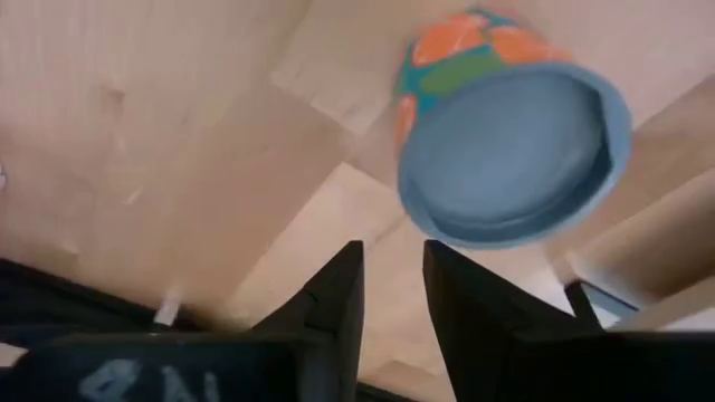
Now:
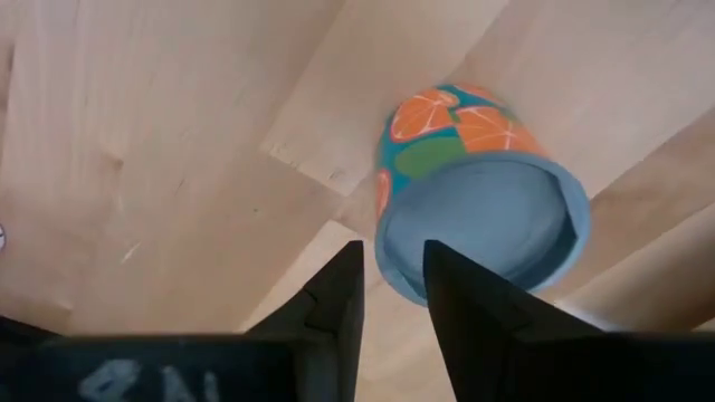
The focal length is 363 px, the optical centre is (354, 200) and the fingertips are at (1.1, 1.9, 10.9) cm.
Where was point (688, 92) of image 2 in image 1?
out of view
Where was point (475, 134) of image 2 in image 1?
[512, 47]
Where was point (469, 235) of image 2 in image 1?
[493, 166]
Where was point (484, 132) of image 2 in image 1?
[522, 45]
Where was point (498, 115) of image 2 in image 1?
[534, 34]
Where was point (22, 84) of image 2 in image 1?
out of view
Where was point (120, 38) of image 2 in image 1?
out of view
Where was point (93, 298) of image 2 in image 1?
[98, 242]
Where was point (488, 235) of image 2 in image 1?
[514, 166]
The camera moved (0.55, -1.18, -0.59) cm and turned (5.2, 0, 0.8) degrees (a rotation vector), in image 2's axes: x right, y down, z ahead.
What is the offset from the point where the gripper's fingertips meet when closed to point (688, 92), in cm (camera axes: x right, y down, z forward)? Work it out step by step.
In image 1: out of view, so can't triangulate
Depth: about 13.6 cm
Right of the camera: about 12.7 cm
Down from the camera: about -4.1 cm
From the fingertips = (right, down, depth) - fingertips = (12.7, -4.1, 13.6) - (1.1, 1.9, 10.9) = (11.6, -6.0, 2.7) cm
Between the fingers? no
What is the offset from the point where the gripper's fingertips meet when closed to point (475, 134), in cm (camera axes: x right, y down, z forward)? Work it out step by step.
In image 1: (512, 47)
Lens distortion: small
Corrected for the turn = (512, 47) rotated by (-5.2, 0, -0.8) degrees = (505, 82)
Disparity in y = 82 - 134 = -52 px
Pixels from centre = 82 - 200 = -118 px
Depth = (focal length * move down - pixels from centre * move ahead) / disparity = (363 * (-1.18) - (-118) * (-0.59)) / (-52) = (-428.34 - 69.62) / (-52) = -497.96 / (-52) = 9.6 cm
Right of the camera = (x - centre x) * depth / focal length = (475 - 354) * 9.6 / 363 = 3.2 cm
Down from the camera = (y - centre y) * depth / focal length = (134 - 200) * 9.6 / 363 = -1.7 cm
From the fingertips = (right, down, depth) - fingertips = (3.2, -1.7, 9.6) - (1.1, 1.9, 10.9) = (2.1, -3.6, -1.3) cm
Between the fingers? no
